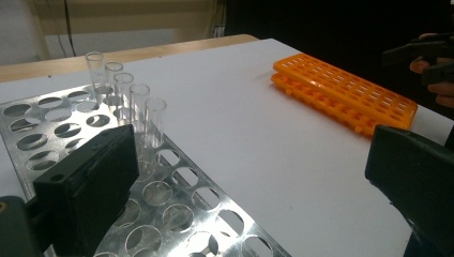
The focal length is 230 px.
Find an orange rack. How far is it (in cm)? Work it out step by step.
Location: (353, 100)
Opposite edges: (274, 68), (409, 127)
Size in pixels = √((409 - 274)² + (127 - 68)²) = 147 px
Actual size ≈ 23.5 cm
Depth = focal length · actual size / size in pixels = 230 · 23.5 / 147 = 36.8 cm
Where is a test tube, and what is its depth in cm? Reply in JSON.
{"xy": [123, 77], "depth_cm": 20.2}
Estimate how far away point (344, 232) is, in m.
0.24
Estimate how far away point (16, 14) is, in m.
2.28
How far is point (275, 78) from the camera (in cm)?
45.9
